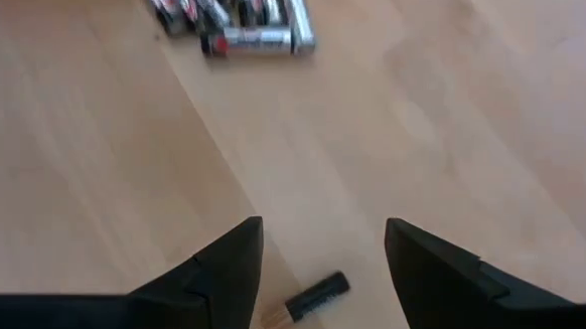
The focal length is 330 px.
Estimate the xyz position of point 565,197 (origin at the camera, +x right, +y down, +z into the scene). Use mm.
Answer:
(141, 17, 166)

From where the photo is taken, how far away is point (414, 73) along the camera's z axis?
181 millimetres

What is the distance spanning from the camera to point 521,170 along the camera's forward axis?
0.17 m

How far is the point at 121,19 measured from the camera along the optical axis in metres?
0.18

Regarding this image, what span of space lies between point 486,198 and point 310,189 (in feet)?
0.29

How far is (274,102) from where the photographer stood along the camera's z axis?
16.9 centimetres

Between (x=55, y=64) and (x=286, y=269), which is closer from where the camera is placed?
(x=286, y=269)

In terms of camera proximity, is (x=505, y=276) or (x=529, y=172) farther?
(x=529, y=172)

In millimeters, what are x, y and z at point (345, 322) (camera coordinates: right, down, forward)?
(23, 69, 140)

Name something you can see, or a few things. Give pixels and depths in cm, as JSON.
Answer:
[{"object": "lone dark battery", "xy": [305, 303], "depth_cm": 13.9}]

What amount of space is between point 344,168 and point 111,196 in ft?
0.36

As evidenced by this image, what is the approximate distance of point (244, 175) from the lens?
0.16 m

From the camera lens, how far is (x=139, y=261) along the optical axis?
0.14 m

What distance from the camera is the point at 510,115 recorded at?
0.18 metres

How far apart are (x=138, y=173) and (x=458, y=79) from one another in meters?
0.18

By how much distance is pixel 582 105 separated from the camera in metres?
0.18

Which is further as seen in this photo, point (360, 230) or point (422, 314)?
point (360, 230)

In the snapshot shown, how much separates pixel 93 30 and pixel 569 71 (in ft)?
0.88
